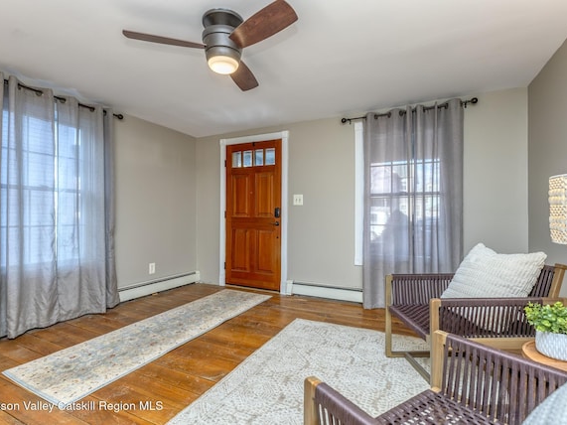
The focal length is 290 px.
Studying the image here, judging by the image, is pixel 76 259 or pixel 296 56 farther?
pixel 76 259

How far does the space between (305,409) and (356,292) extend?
2724 millimetres

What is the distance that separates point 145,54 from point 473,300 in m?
2.75

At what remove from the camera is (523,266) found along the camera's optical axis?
1.62m

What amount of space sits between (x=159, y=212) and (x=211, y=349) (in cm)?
231

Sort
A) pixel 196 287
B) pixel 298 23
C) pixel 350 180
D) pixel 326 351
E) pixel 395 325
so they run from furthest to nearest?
pixel 196 287 > pixel 350 180 > pixel 395 325 > pixel 326 351 > pixel 298 23

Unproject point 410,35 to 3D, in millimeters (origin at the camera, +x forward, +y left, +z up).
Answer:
(1917, -867, 1206)

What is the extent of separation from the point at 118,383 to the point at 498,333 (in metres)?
2.27

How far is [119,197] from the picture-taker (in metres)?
3.49

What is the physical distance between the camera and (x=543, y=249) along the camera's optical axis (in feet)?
7.57

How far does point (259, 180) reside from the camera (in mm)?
4036

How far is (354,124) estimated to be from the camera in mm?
3444

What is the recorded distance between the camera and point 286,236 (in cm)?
384

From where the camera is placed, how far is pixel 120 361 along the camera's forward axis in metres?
2.07

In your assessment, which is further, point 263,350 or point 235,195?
point 235,195

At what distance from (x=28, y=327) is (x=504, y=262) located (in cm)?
377

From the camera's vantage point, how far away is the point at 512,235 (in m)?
2.71

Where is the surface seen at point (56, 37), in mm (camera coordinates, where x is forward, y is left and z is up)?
(2024, 1548, 1197)

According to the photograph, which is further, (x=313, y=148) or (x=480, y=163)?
(x=313, y=148)

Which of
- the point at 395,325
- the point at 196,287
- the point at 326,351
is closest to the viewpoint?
the point at 326,351

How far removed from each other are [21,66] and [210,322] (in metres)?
2.68

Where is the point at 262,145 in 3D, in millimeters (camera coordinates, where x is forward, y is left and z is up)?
(4015, 284, 935)

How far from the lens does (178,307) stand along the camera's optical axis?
3266 millimetres
